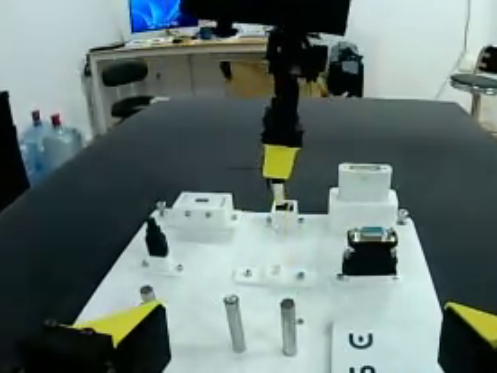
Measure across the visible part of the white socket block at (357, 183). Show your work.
Physical size ≈ 4.3 cm
Edge pixels: (339, 183), (389, 183)
Size in the image = 389 - 339 = 50 px
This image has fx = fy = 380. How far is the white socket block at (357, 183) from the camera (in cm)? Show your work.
Depth = focal length · physical size / size in the image = 380 · 4.3 / 50 = 32.7 cm
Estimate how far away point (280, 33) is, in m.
0.227
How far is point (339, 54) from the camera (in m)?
2.857
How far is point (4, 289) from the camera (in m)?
0.241
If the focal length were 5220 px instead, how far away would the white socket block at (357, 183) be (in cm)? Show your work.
Depth = focal length · physical size / size in the image = 5220 · 4.3 / 50 = 448.9 cm
